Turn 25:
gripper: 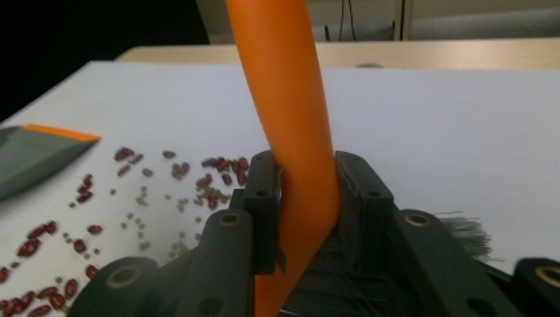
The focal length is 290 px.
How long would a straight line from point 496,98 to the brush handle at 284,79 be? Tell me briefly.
Just about 26.2 centimeters.
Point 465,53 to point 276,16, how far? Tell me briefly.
About 35.8 centimeters.
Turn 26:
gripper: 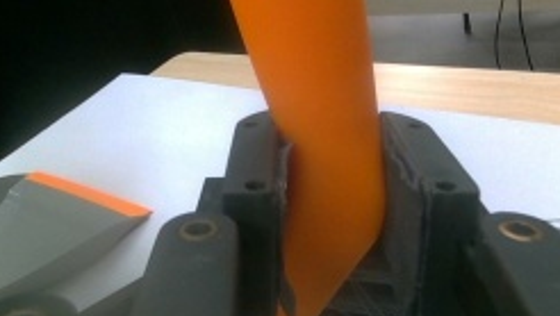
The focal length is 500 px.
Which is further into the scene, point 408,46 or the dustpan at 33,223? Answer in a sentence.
Point 408,46 is more distant.
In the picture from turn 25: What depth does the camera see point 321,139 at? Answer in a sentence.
That's 8.8 centimeters.
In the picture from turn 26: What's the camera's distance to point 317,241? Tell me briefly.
Looks like 9.5 centimeters.
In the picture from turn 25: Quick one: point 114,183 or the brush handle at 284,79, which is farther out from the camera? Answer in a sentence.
I think point 114,183.
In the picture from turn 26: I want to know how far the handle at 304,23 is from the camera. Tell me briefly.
Close to 8.0 centimeters.
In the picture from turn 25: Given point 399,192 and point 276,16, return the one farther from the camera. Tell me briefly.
Point 399,192, by depth.
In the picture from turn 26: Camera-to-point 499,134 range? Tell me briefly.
Depth: 35.6 centimeters.
